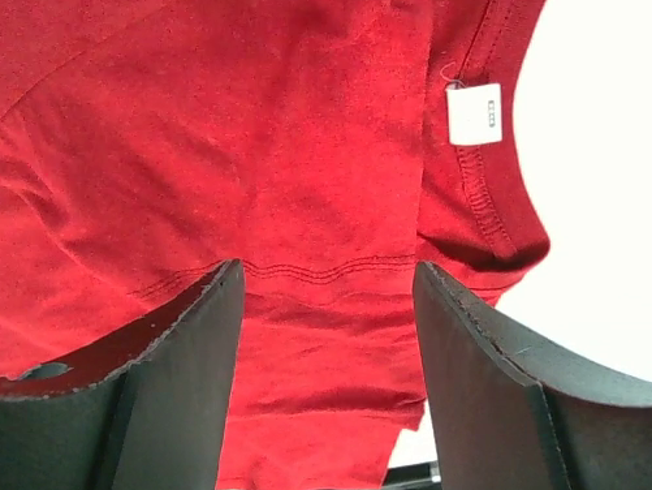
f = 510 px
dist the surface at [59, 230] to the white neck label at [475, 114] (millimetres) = 200
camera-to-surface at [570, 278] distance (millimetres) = 298
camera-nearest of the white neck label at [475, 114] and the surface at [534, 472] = surface at [534, 472]
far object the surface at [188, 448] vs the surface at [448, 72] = surface at [448, 72]
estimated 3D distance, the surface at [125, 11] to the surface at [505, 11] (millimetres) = 147
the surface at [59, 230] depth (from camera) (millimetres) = 240
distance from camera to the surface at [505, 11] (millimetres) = 201
